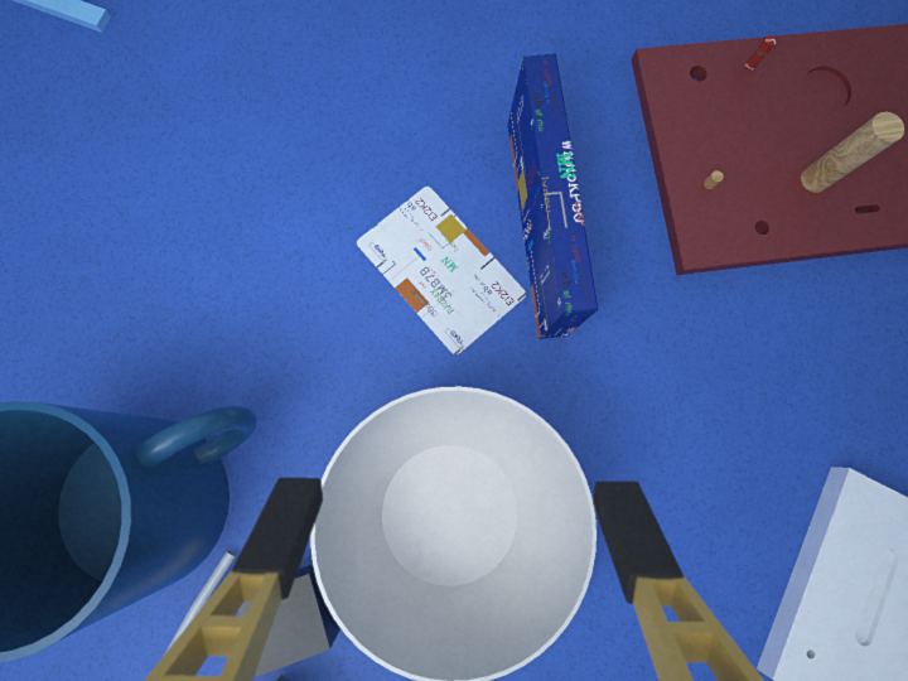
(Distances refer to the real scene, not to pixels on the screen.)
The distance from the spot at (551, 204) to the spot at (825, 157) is 0.166 m.
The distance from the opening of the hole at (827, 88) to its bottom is 0.004 m.
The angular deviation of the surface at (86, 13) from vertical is 89°.
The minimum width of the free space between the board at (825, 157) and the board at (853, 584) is 0.116 m.
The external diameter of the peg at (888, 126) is 0.016 m.
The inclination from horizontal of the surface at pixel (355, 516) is 61°.
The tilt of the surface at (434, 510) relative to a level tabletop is 0°.
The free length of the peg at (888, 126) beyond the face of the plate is 0.055 m.
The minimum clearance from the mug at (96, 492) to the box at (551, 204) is 0.144 m.
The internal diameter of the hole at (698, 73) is 0.010 m.
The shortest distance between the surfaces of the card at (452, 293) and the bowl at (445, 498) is 0.040 m.
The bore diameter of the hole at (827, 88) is 0.029 m.
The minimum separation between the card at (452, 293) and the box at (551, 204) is 0.003 m.
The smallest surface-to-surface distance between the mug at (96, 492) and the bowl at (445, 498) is 0.040 m.
